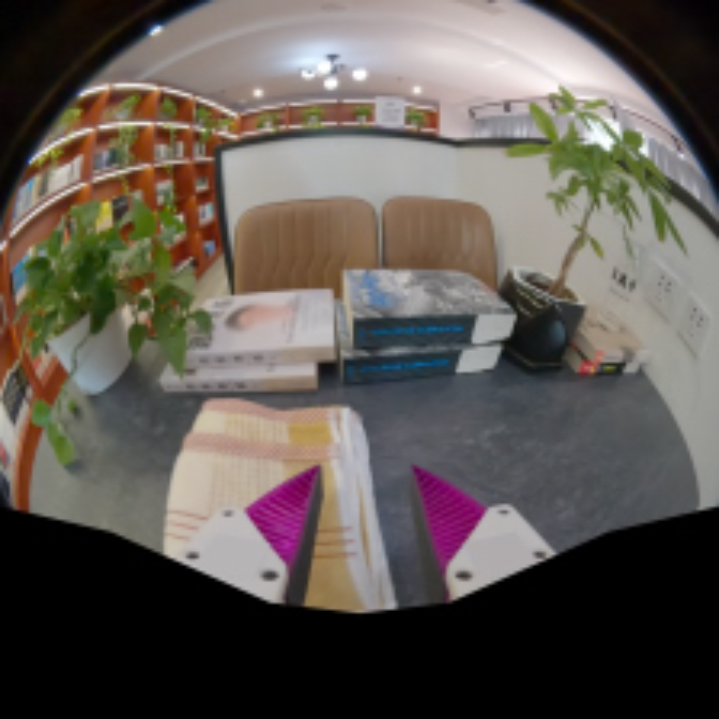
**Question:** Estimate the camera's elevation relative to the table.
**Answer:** 23.4 centimetres

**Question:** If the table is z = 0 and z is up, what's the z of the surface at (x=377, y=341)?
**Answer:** 5.5 centimetres

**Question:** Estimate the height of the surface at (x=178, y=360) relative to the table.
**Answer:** 6.3 centimetres

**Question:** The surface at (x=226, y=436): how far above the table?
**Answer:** 5.1 centimetres

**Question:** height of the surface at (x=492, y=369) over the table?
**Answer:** 0.0 centimetres

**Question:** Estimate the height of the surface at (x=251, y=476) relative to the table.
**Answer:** 4.6 centimetres

